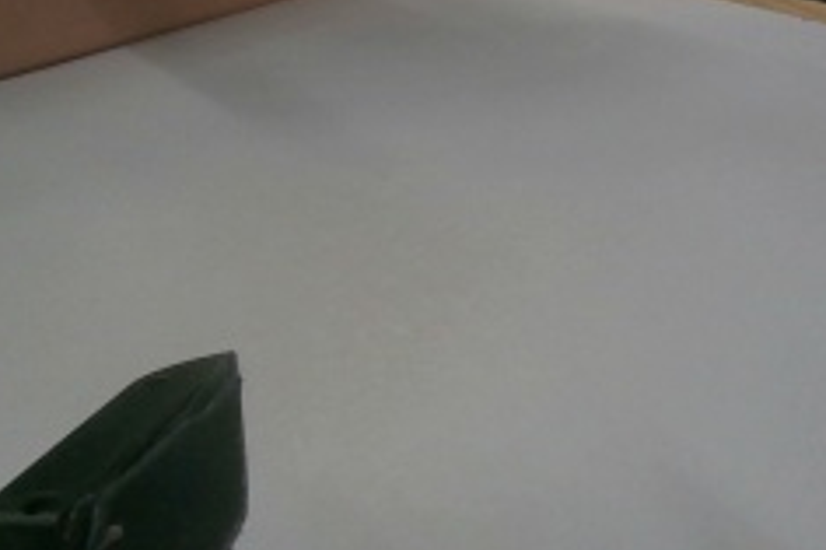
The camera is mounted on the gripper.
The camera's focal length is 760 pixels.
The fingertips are 7 centimetres off the tabletop.
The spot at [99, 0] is 3 centimetres above the tabletop.
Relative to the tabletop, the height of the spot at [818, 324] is 0 centimetres.
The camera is 15 centimetres above the tabletop.
